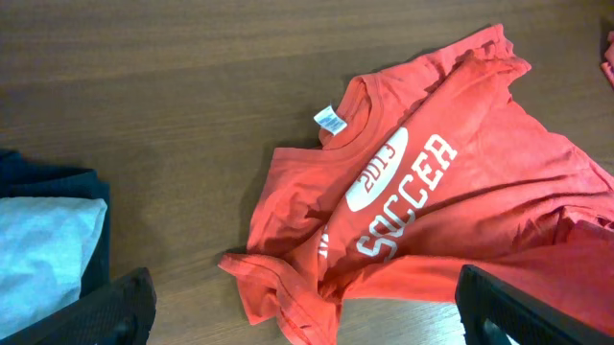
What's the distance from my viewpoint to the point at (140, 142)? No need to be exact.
That's 38 cm.
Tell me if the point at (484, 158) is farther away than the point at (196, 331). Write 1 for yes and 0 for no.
1
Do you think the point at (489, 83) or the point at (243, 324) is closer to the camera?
Looks like the point at (243, 324).
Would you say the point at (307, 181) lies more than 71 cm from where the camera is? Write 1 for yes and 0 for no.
0
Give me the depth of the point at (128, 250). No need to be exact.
Maybe 35 cm.
